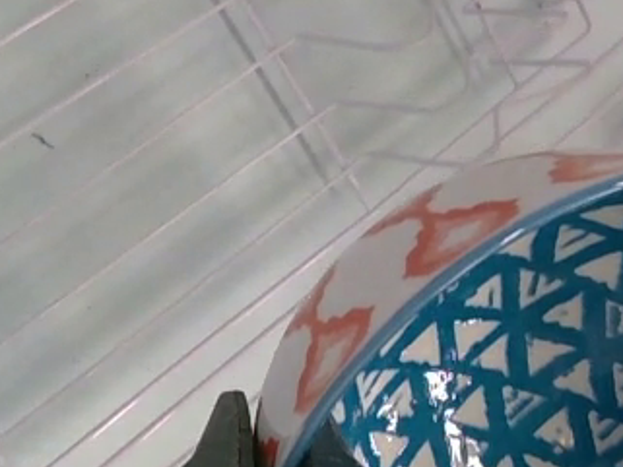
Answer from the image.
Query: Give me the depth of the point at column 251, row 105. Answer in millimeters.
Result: 352 mm
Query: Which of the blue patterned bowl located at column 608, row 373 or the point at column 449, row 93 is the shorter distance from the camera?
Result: The blue patterned bowl located at column 608, row 373
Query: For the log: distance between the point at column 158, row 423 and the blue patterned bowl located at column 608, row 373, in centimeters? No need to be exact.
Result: 21 cm
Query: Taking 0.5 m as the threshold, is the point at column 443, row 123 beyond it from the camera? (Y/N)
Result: N
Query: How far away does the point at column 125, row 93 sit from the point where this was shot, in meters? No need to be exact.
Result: 0.33 m
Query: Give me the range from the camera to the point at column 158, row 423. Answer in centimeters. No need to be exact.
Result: 33 cm
